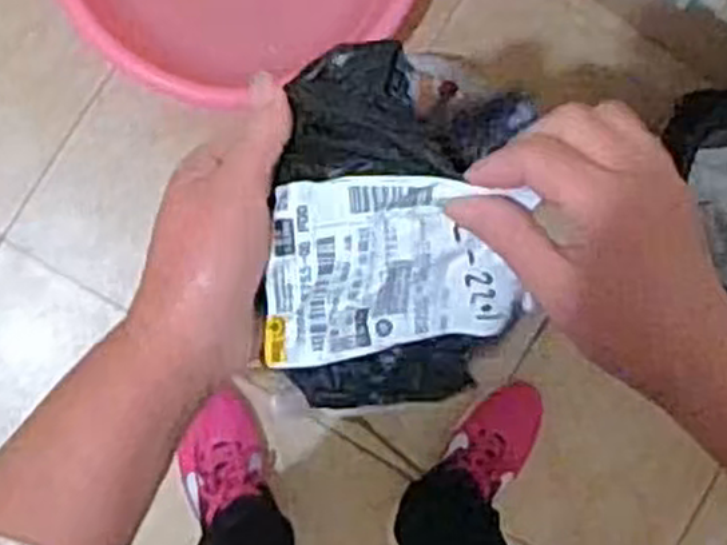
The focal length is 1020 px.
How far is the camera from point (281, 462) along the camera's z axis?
1.203m

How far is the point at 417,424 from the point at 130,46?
550 millimetres

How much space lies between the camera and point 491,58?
48.77 inches

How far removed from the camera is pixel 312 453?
47.69 inches

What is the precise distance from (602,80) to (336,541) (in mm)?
638

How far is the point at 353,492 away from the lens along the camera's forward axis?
122.1 cm

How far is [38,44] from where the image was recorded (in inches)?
45.12

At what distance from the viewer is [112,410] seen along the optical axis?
372mm

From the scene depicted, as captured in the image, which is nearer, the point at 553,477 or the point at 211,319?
the point at 211,319

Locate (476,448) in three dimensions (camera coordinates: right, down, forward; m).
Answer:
(0.128, 0.196, 1.153)

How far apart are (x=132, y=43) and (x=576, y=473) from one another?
73.6 cm

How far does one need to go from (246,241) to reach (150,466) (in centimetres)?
9.0

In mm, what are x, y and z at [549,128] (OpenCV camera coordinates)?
(69, -53, 374)

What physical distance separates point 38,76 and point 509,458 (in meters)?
0.685

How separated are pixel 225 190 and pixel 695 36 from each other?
0.942m

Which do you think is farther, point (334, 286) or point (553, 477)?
point (553, 477)

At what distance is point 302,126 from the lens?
1.348ft

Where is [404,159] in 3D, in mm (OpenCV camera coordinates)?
(16, -43, 385)

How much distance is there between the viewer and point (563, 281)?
0.361 meters

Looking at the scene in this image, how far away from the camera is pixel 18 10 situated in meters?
1.132
